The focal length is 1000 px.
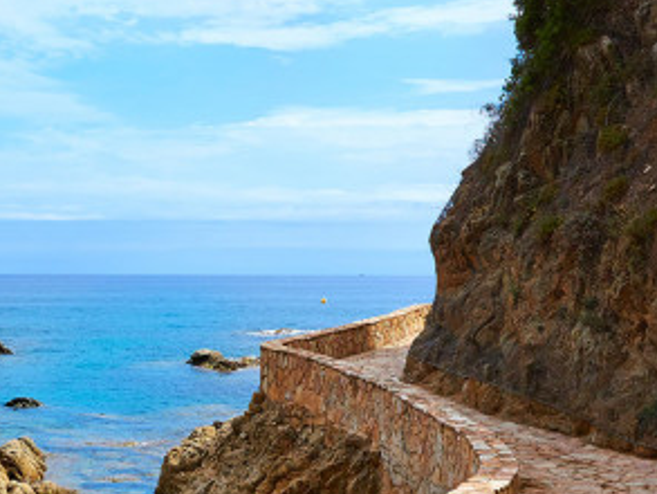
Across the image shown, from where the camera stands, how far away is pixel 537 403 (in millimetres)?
17104

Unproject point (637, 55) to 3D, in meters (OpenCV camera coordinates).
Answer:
(5.01, -3.16, 18.57)

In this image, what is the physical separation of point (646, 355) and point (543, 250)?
3625mm

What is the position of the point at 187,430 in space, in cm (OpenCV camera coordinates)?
(-520, 677, 3661)

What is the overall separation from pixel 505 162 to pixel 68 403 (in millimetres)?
27742

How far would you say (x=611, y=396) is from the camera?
15565 mm

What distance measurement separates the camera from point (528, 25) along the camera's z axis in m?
21.4

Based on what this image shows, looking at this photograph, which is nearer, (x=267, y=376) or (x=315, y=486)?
(x=315, y=486)

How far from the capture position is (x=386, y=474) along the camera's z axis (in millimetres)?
16688

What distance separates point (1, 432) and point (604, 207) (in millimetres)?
23926

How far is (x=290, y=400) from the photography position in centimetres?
2144

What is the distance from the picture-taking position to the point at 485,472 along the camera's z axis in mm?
11310

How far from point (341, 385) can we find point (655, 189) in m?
6.19

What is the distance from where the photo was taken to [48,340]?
76.7 meters

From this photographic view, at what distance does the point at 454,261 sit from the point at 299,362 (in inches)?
150

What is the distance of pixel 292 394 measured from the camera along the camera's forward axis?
2143cm

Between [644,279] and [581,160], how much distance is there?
145 inches

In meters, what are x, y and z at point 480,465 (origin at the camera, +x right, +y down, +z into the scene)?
(1.64, 2.46, 11.66)

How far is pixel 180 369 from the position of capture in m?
57.4
